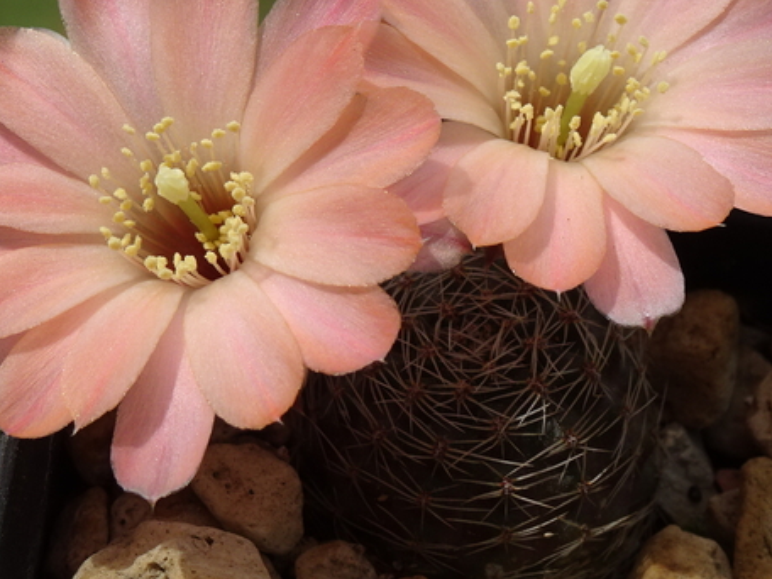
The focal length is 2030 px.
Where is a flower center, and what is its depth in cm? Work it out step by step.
Pixel: (574, 80)
Edges: (505, 102), (664, 53)
Apparent size = √((664 − 505)² + (102 − 53)²) = 166 px
True size ≈ 1.3 cm
Depth = focal length × true size / apparent size = 2030 × 1.3 / 166 = 15.9 cm
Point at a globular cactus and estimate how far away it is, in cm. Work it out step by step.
Pixel: (490, 447)
Edges: (314, 376), (649, 515)
Apparent size = √((649 − 314)² + (515 − 376)²) = 363 px
True size ≈ 2.8 cm
Depth = focal length × true size / apparent size = 2030 × 2.8 / 363 = 15.7 cm
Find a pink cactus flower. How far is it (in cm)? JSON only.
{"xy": [598, 63], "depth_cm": 15.1}
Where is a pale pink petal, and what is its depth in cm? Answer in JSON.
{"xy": [204, 33], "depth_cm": 14.8}
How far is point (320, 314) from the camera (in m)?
0.138
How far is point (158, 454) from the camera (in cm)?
13.7
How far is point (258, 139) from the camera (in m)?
0.147
